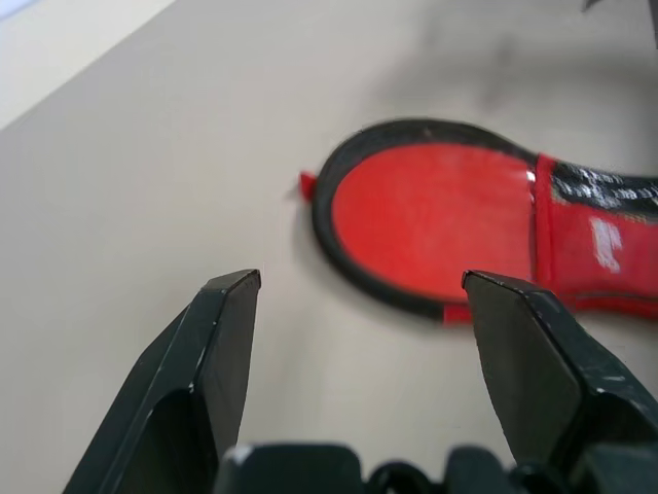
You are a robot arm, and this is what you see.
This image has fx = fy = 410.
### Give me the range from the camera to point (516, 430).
7 centimetres

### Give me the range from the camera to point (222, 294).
8 centimetres

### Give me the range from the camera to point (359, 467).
5 centimetres

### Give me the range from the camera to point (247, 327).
9 centimetres

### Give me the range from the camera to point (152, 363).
6 centimetres

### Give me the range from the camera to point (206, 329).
7 centimetres

